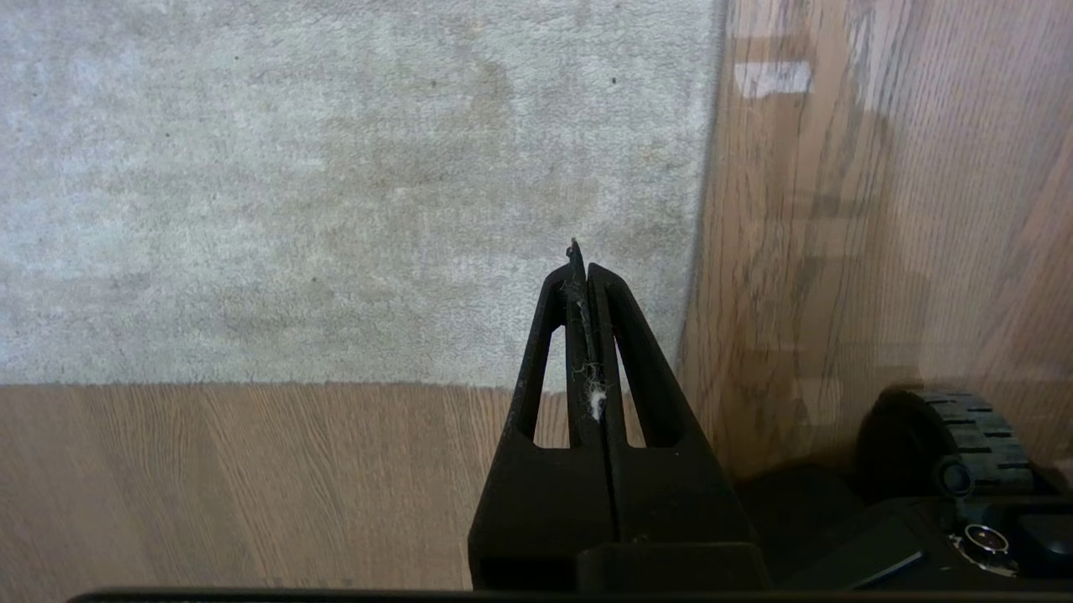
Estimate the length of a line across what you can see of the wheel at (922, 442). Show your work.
Actual span ~ 13.5 cm
Endpoints: (857, 444), (1017, 440)
Apparent span = sqrt((1017 - 857)**2 + (444 - 440)**2) = 160 px
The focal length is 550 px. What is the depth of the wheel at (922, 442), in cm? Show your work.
Depth = focal length * actual span / apparent span = 550 * 13.5 / 160 = 46.4 cm
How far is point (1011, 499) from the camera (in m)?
0.366
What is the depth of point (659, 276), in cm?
47.4
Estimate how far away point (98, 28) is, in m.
0.413
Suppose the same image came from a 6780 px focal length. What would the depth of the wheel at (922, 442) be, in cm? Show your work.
Depth = focal length * actual span / apparent span = 6780 * 13.5 / 160 = 572.1 cm
